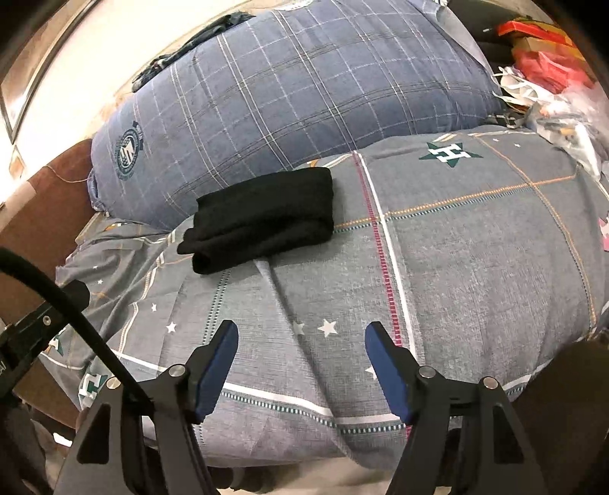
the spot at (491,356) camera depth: 12.1 centimetres
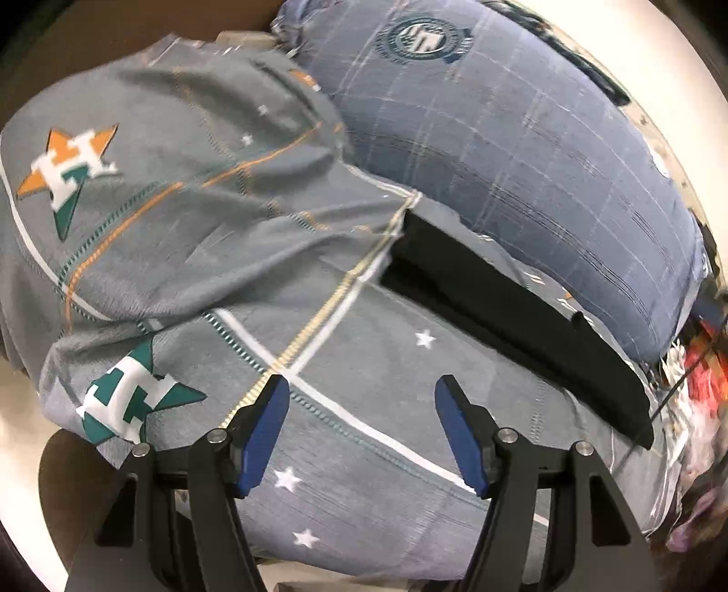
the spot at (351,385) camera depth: 19.5 centimetres
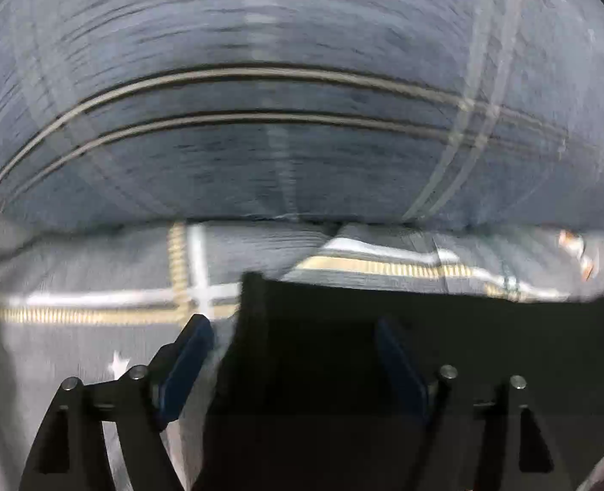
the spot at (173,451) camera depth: 7.2 centimetres
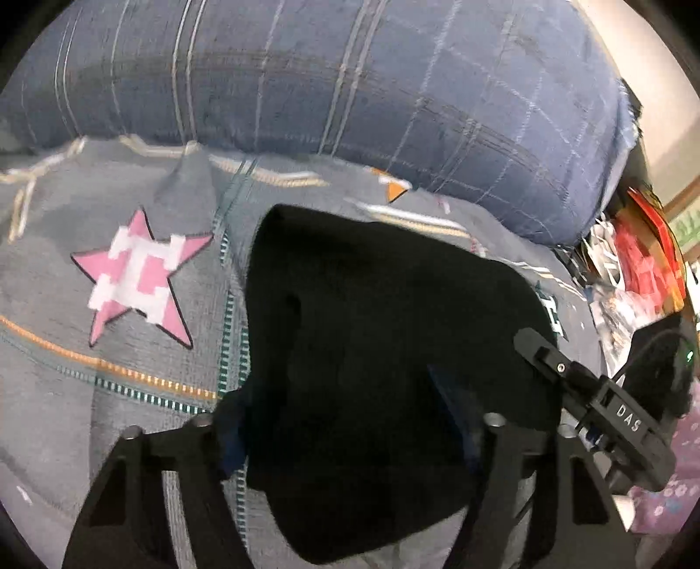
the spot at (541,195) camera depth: 34.4 centimetres
